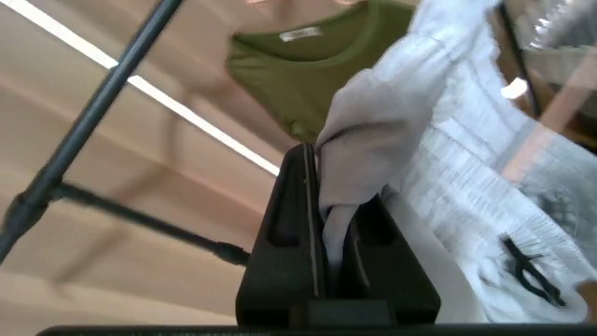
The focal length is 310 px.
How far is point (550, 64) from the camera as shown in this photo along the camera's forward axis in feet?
2.219

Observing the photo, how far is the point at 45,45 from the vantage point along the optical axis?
386 mm

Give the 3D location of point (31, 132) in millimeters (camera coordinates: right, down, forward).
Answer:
(-371, -50, 415)

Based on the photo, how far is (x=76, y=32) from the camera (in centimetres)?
40.4

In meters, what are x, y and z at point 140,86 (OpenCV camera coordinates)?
(-0.242, -0.127, 0.464)

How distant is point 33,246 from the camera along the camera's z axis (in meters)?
0.467

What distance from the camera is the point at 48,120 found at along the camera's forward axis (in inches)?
16.42

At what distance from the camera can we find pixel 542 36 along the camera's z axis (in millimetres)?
684

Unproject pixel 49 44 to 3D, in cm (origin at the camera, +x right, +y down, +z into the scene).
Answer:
(-32.3, -16.2, 38.9)

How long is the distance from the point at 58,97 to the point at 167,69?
0.152 meters

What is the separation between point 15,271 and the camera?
46.5 centimetres

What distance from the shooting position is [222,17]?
49.1 centimetres

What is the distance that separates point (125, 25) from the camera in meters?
0.433
